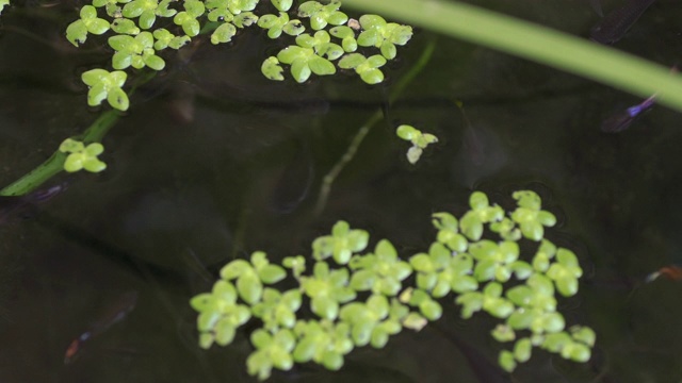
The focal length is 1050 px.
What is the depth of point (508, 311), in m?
0.179
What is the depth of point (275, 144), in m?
0.200
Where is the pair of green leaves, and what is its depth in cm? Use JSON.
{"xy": [82, 155], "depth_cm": 19.4}
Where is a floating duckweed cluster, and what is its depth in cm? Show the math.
Location: (395, 305)
Edge pixels: (194, 309), (581, 270)
Apparent span = √((581 − 194)² + (309 − 270)²) = 389 px
True span ≈ 6.7 cm
Depth = focal length × true span / apparent span = 1050 × 6.7 / 389 = 18.1 cm
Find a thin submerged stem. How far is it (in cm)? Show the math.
Location: (368, 127)
Edge pixels: (314, 214), (436, 37)
Apparent span = √((436 − 314)² + (214 − 37)²) = 215 px
True span ≈ 4.1 cm
Depth = focal length × true span / apparent span = 1050 × 4.1 / 215 = 20.0 cm
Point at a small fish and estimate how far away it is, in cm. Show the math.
Location: (102, 323)
Edge pixels: (64, 359), (136, 292)
Apparent span = √((136 − 64)² + (359 − 292)²) = 98 px
True span ≈ 1.8 cm
Depth = focal length × true span / apparent span = 1050 × 1.8 / 98 = 19.3 cm
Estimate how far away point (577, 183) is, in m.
0.196
